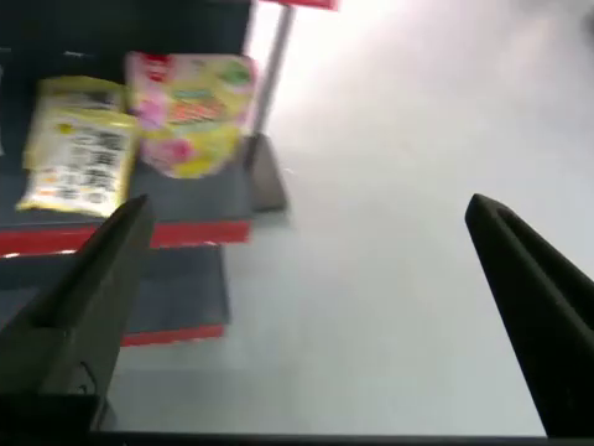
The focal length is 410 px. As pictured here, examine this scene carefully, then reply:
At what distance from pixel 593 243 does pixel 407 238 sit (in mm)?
856

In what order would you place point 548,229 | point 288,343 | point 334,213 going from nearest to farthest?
point 288,343, point 334,213, point 548,229

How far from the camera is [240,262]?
1178 mm

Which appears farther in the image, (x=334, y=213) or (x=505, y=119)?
(x=505, y=119)

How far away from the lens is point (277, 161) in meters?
1.43

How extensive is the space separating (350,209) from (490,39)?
57.61 inches

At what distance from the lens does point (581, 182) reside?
1.86 meters

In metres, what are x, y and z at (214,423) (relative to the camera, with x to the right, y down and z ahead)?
(-0.200, 0.486, 0.974)

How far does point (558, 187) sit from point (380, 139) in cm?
84.4

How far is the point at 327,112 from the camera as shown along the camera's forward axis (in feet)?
5.26

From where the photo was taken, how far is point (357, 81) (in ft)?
5.69

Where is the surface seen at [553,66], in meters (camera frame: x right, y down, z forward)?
(1.370, -0.838, 2.232)

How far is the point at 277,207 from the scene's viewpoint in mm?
1315

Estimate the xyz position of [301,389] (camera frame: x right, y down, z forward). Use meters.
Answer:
(0.011, 0.443, 1.077)

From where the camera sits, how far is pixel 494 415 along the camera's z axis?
3.937ft

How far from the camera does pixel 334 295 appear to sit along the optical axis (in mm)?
1237

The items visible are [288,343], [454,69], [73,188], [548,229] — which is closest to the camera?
[73,188]

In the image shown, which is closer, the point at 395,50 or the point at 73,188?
the point at 73,188

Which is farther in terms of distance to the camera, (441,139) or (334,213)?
(441,139)

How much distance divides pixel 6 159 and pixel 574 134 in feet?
7.55

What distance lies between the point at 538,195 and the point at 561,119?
556mm

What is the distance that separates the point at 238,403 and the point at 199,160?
668mm

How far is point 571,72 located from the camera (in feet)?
7.41
